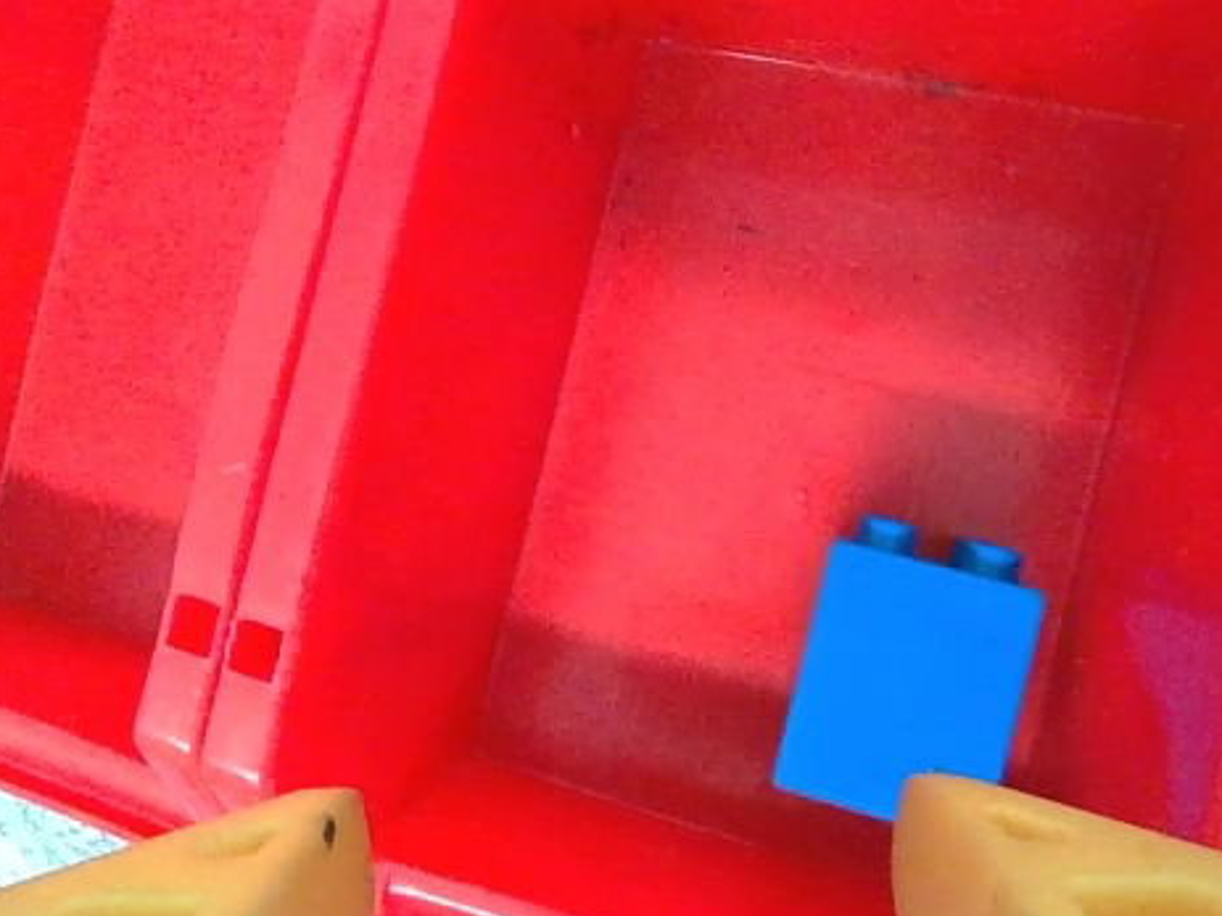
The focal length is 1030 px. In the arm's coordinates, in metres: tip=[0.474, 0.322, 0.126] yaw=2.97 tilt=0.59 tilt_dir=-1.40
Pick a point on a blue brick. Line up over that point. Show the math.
Blue brick: pixel (914, 679)
Going straight down, the gripper lands at: (749, 693)
Error right in the picture ≈ 0.027 m
Error up in the picture ≈ 0.006 m
Picture right, in the arm's axes = (cos(yaw), sin(yaw)) = (cos(2.97), sin(2.97)) = (-0.985, 0.171)
Picture up, in the arm's axes = (-sin(yaw), cos(yaw)) = (-0.171, -0.985)
Move = error right × picture right + error up × picture up = 0.027 × (-0.985, 0.171) + 0.006 × (-0.171, -0.985) = (-0.028, -0.001) m
Goal = tip + move = (0.474, 0.322) + (-0.028, -0.001) = (0.446, 0.321) m
Length of the move = √((-0.028)² + (-0.001)²) = 0.028 m
Lined up before the move (within 0.02 m)? 0.028 ≥ 0.02, so no
